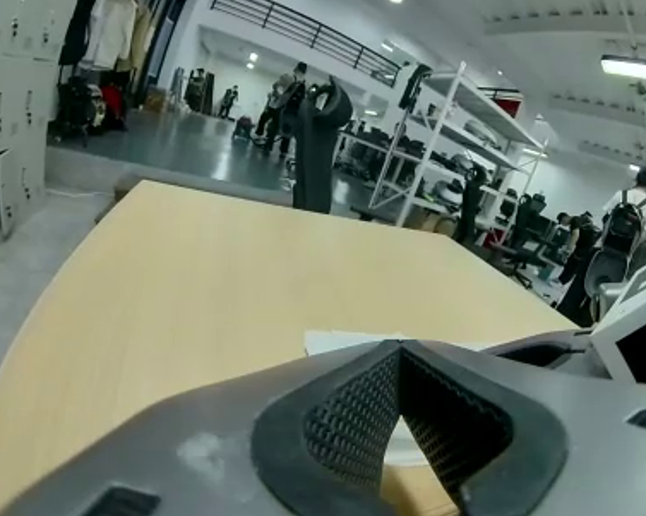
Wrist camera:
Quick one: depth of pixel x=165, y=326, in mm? 271 millimeters, roughly.
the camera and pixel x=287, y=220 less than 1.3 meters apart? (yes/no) Yes.
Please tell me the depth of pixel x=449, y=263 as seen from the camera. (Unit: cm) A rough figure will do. Around 67 centimeters.
